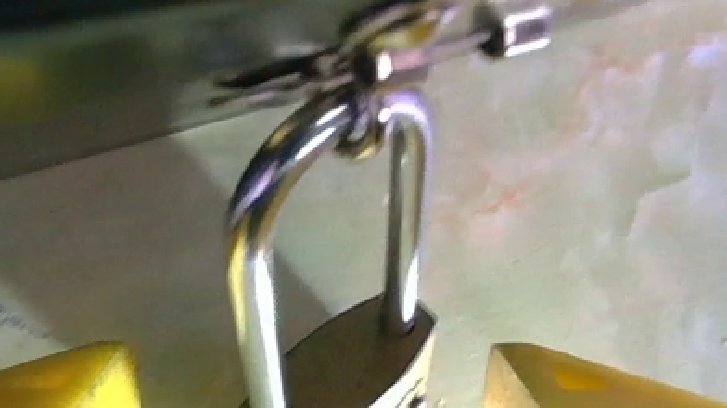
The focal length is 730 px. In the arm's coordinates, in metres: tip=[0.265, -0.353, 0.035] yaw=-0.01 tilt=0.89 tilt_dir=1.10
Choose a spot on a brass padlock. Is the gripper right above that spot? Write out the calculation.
Brass padlock: at (349, 377)
Spot straight below the gripper: (310, 334)
Error right in the image ≈ 0.002 m
Error up in the image ≈ -0.005 m
Image right, in the arm's axes = (cos(yaw), sin(yaw)) = (cos(-0.01), sin(-0.01)) = (1.000, -0.010)
Image up, in the arm's axes = (-sin(yaw), cos(yaw)) = (0.010, 1.000)
Move = error right × image right + error up × image up = 0.002 × (1.000, -0.010) + (-0.005) × (0.010, 1.000) = (0.002, -0.005) m
Target = tip + move = (0.265, -0.353) + (0.002, -0.005) = (0.267, -0.358) m
Length of the move = √(0.002² + (-0.005)²) = 0.005 m
Lined up (within 0.02 m)? 0.005 < 0.02, so yes
